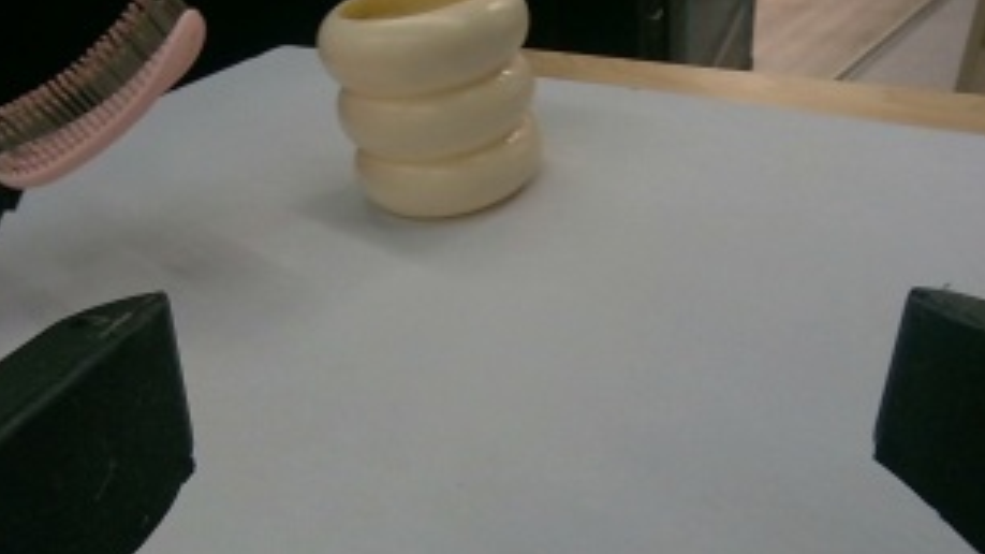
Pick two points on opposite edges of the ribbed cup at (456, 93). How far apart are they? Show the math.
Real size ≈ 9.6 cm
Opposite edges: (338, 105), (533, 86)
Apparent size = √((533 − 338)² + (105 − 86)²) = 196 px
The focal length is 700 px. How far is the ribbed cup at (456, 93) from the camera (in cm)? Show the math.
Depth = focal length × real size / apparent size = 700 × 9.6 / 196 = 34.3 cm
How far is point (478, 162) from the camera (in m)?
0.345
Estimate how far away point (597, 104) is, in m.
0.450
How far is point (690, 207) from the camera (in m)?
0.334
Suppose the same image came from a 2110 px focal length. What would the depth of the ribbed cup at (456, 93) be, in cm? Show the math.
Depth = focal length × real size / apparent size = 2110 × 9.6 / 196 = 103.3 cm
